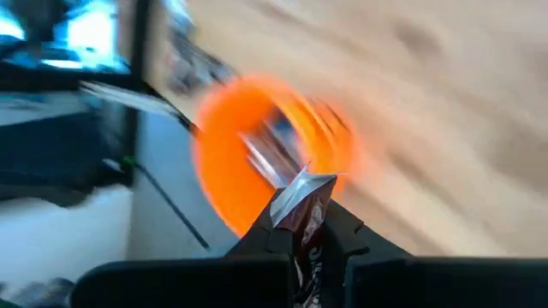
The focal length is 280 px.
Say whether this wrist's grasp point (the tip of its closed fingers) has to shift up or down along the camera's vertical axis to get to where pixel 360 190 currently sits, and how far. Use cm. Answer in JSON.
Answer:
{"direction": "down", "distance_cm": 2.2}

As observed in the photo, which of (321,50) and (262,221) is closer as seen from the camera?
(262,221)

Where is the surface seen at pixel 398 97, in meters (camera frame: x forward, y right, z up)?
(0.270, 0.117, 0.055)

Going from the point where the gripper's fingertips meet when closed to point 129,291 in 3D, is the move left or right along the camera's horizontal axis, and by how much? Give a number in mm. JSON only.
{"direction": "left", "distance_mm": 30}

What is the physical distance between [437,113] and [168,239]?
8.703 feet

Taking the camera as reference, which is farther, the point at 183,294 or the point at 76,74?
the point at 76,74

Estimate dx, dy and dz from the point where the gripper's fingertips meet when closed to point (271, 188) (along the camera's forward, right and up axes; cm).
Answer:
(22.2, -1.9, -2.2)

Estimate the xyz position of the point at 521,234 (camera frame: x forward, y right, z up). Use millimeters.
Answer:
(227, 200, -67)

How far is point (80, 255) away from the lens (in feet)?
9.172

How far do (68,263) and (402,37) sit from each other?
11.538 ft

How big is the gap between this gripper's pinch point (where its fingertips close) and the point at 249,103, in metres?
0.185

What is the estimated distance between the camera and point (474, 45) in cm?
22.5

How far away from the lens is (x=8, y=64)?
407 millimetres

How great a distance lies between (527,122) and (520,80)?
33 mm

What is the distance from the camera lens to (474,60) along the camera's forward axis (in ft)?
0.744

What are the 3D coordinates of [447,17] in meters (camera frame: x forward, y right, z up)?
(0.234, 0.143, 0.116)

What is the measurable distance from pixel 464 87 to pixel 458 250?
14.9cm

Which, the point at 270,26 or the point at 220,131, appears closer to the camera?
the point at 220,131

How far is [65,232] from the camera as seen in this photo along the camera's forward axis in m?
2.581

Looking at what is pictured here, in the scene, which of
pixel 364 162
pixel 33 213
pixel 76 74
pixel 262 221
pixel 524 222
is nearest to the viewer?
pixel 262 221

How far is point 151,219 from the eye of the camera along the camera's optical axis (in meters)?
2.663

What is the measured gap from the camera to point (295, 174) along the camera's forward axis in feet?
0.958

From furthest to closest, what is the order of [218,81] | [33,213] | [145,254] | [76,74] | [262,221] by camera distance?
[145,254] → [33,213] → [76,74] → [218,81] → [262,221]

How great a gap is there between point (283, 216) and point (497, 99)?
0.235m

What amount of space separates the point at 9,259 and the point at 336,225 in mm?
3328

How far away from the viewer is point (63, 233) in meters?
2.575

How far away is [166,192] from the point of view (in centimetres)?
237.2
